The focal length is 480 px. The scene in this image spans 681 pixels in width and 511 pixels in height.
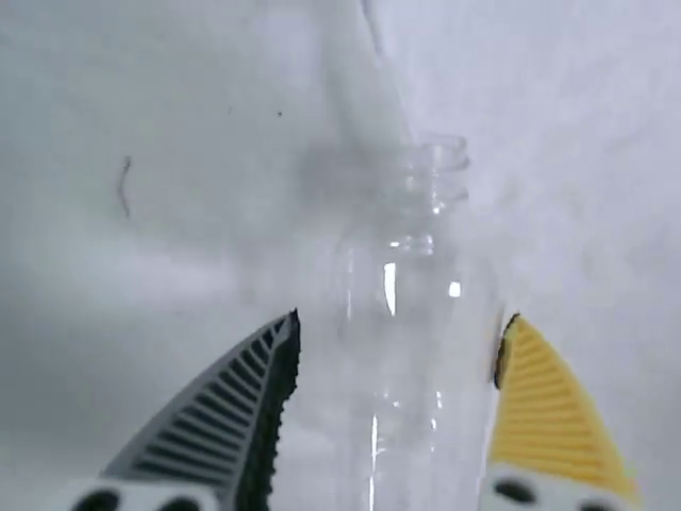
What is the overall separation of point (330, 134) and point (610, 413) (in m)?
0.126

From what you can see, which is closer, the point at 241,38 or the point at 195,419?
the point at 195,419

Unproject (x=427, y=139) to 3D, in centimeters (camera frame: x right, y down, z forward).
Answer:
(2.2, -3.1, 12.6)

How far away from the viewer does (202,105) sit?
0.401 ft

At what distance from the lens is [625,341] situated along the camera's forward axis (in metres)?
0.148

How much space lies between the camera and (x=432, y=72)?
0.120 meters

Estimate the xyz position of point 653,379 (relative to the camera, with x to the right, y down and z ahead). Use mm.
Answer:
(99, 39, 153)

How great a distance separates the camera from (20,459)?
0.160m

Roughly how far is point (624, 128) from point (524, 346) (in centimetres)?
6.5

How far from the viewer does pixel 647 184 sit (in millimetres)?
131

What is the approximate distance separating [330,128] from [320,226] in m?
0.026

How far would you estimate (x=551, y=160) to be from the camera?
0.421 ft

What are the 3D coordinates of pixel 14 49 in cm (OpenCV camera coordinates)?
(-8.0, -5.1, 11.7)

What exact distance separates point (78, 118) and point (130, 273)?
0.141ft

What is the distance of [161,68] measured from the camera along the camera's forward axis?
119 mm

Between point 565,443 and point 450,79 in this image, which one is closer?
point 565,443

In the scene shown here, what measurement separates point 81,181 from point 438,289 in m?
0.101

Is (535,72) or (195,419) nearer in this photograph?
(195,419)

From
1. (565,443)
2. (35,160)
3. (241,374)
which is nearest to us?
(565,443)

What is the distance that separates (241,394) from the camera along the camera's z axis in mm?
97

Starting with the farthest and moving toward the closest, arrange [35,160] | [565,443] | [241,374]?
[35,160] → [241,374] → [565,443]

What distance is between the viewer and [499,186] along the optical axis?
13.0 cm

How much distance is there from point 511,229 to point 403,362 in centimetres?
4.8
